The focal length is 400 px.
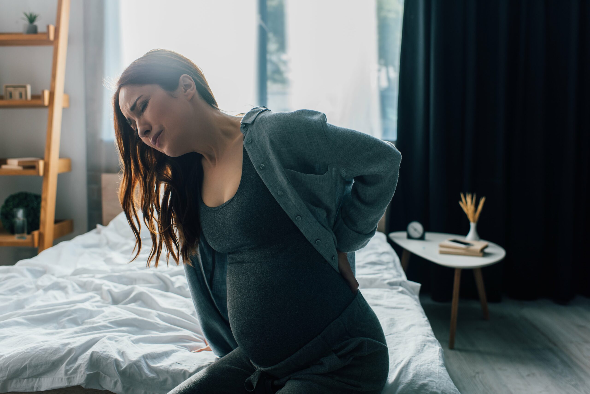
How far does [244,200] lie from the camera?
791mm

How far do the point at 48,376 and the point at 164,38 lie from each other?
222cm

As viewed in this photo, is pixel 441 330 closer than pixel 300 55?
Yes

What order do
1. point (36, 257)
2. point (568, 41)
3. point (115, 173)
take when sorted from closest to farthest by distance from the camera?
point (36, 257)
point (568, 41)
point (115, 173)

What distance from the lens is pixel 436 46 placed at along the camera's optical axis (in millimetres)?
2316

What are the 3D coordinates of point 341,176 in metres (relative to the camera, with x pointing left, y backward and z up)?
(-0.10, -0.84, 0.04)

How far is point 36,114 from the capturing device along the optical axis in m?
2.69

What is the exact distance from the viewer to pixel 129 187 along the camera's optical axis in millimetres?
1003

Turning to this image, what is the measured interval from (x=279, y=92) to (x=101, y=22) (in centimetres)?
123

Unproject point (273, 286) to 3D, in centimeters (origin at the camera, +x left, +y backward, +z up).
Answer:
(4, -78, -17)

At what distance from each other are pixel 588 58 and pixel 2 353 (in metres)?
2.99

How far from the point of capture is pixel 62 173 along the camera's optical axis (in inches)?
108

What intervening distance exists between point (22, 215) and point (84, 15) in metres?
1.34

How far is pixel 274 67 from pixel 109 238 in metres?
1.47

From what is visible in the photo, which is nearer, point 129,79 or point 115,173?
point 129,79

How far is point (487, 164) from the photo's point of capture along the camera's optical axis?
7.97 feet

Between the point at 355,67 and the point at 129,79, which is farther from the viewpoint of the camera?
the point at 355,67

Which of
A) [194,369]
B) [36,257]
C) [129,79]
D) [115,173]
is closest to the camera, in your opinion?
[129,79]

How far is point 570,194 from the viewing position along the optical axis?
7.61 ft

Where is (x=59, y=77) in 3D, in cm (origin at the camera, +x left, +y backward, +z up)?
(143, -245, 72)

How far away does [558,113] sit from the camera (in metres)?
2.35

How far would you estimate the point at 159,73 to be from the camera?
81 centimetres

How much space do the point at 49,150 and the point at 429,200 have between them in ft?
7.53
